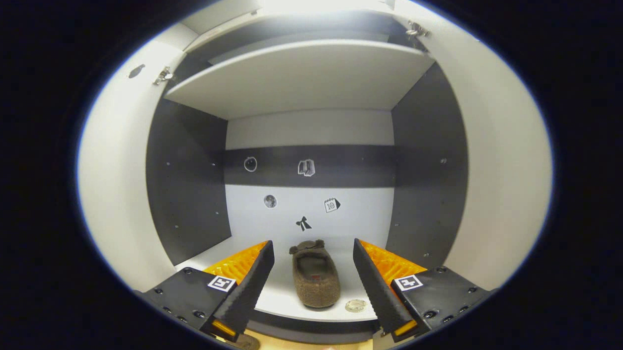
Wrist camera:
- extra camera distance the surface at (239, 113) compared to the surface at (364, 263) (inches): 11.7
- 3D distance between the surface at (330, 127) and the surface at (239, 113) (inches): 10.7
- the surface at (406, 212) distance from viewpoint (inches): 11.3
- which farther the surface at (348, 246) or the surface at (344, 62): surface at (348, 246)
- depth to the surface at (330, 127) (inches): 15.9
